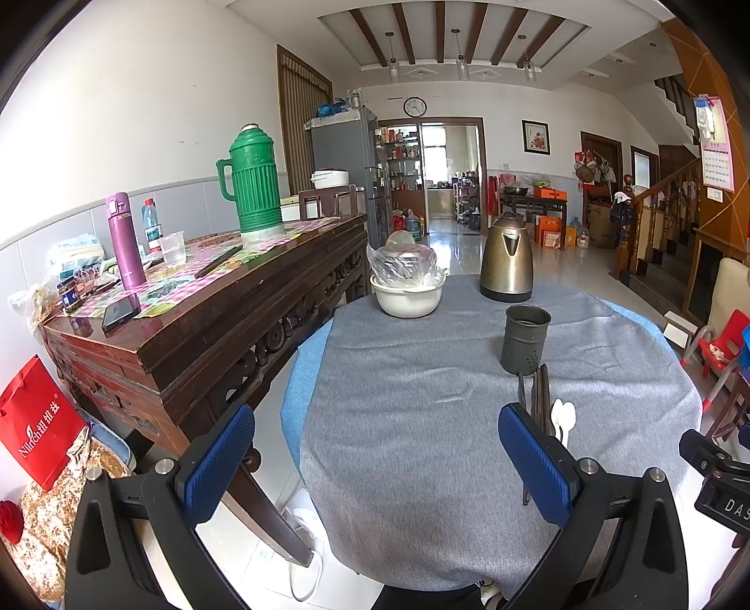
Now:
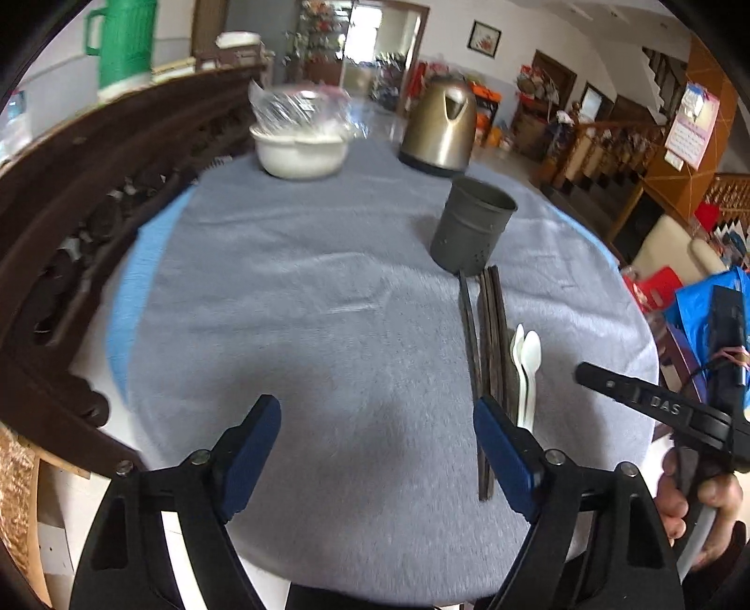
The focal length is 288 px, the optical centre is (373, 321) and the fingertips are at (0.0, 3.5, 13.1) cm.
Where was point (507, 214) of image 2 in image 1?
[543, 327]
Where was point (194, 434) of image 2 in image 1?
[349, 463]
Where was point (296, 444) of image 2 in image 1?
[411, 470]
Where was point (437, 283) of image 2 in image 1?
[503, 382]
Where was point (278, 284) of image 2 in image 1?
[402, 387]
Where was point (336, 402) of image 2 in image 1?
[436, 450]
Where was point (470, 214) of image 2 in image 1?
[519, 332]
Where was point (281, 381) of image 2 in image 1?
[405, 438]
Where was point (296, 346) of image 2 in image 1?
[415, 421]
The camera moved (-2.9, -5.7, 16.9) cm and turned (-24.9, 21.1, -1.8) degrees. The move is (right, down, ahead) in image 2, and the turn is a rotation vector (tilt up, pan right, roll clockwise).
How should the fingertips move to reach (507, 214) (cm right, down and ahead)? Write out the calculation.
Same point in image 1: (543, 327)
Lens distortion: too large to triangulate
Depth by eye ≈ 27.6 cm
Right of the camera ≈ 14.7 cm
Down from the camera ≈ -11.7 cm
Offset = (right, down, depth) - fingertips = (14.7, -11.7, 27.6) - (0.0, 3.5, 13.1) = (14.7, -15.2, 14.5) cm
Would closing now pinch that exact spot? no
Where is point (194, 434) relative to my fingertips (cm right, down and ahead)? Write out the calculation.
Same point in image 1: (349, 463)
Lens distortion: large, but it has little effect on this depth
Without the rotation = (349, 463) rotated by (24.9, -21.1, 1.8) degrees = (239, 331)
Shift in y = 331 - 434 = -103 px
Pixels from centre = 331 - 321 = 10 px
Depth = (focal length * move down - pixels from centre * move ahead) / shift = (288 * (-5.7) - 10 * 16.9) / (-103) = (-1641.6 - 169) / (-103) = -1810.6 / (-103) = 17.6 cm
Right of the camera ≈ -13.6 cm
Down from the camera ≈ 8.5 cm
Offset = (right, down, depth) - fingertips = (-13.6, 8.5, 17.6) - (0.0, 3.5, 13.1) = (-13.6, 5.0, 4.5) cm
Would closing now pinch that exact spot? no
